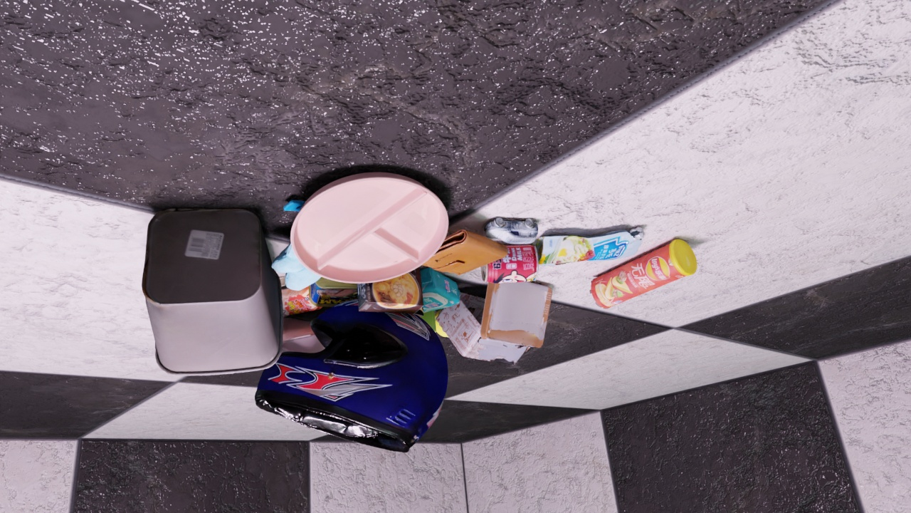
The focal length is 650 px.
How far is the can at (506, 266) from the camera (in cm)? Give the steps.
Edge pixels: (481, 267), (537, 265)
Real span across the view ≈ 10.0 cm
Span in pixels = sqrt((537 - 481)^2 + (267 - 265)^2) = 56 px
Distance = focal length * real span / span in pixels = 650 * 10.0 / 56 = 116.1 cm
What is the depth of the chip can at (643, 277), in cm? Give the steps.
Edge pixels: (591, 293), (693, 252)
Real span across the view ≈ 21.7 cm
Span in pixels = sqrt((693 - 591)^2 + (293 - 252)^2) = 110 px
Distance = focal length * real span / span in pixels = 650 * 21.7 / 110 = 128.2 cm
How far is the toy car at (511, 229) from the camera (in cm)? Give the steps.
Edge pixels: (484, 229), (538, 231)
Real span across the view ≈ 8.9 cm
Span in pixels = sqrt((538 - 484)^2 + (231 - 229)^2) = 54 px
Distance = focal length * real span / span in pixels = 650 * 8.9 / 54 = 107.1 cm
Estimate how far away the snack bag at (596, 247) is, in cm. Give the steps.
Edge pixels: (537, 251), (641, 240)
Real span across the view ≈ 18.7 cm
Span in pixels = sqrt((641 - 537)^2 + (251 - 240)^2) = 105 px
Distance = focal length * real span / span in pixels = 650 * 18.7 / 105 = 115.8 cm
